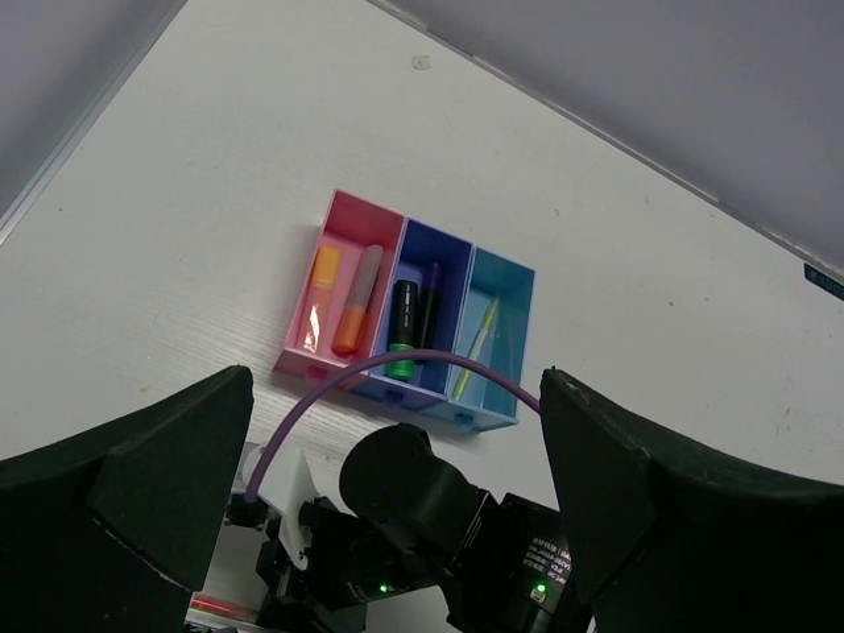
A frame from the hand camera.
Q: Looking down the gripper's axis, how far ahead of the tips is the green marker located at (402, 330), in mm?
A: roughly 243 mm
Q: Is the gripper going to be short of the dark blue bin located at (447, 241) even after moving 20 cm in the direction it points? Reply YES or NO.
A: YES
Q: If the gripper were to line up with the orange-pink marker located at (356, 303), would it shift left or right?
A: left
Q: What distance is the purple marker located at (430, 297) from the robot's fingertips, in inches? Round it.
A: roughly 16 in
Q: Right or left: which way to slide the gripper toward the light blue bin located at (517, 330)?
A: right
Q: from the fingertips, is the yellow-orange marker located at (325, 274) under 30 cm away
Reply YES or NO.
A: NO
